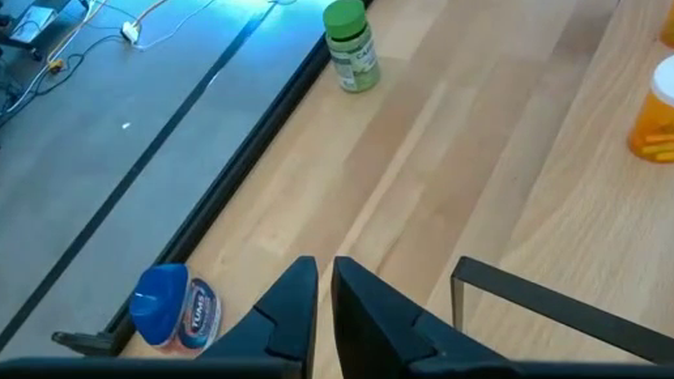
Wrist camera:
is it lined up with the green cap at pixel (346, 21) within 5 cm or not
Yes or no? no
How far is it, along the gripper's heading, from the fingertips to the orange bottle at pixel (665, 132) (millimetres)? Moving straight along its axis, the tool tip reaches the level of the orange bottle at pixel (665, 132) after 195 mm.
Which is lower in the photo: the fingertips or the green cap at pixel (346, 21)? In the photo, the fingertips appear lower than the green cap at pixel (346, 21).
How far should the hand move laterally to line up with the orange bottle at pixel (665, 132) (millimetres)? In the left-right direction, the orange bottle at pixel (665, 132) is displaced from the claw by 253 mm to the right.
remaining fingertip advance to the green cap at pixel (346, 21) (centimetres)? The green cap at pixel (346, 21) lies ahead of the gripper tips, along the gripper axis, by 37.4 cm.
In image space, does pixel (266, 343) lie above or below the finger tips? Pixel (266, 343) appears below the finger tips in the frame.
